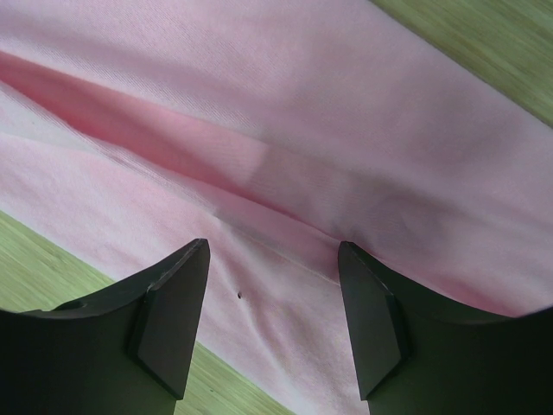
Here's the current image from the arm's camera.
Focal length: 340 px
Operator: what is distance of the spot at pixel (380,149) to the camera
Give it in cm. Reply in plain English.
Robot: 13.8 centimeters, roughly.
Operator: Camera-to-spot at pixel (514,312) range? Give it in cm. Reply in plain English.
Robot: Roughly 14.5 centimeters.
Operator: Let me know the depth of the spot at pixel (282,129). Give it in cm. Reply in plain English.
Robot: Approximately 14.6 centimeters.
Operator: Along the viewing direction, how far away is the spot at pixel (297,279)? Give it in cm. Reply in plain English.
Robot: Its depth is about 16.4 centimeters.
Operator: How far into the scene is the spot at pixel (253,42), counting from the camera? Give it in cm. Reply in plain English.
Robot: The depth is 13.7 centimeters.
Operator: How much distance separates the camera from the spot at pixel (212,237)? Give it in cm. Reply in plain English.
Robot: 17.1 centimeters from the camera.
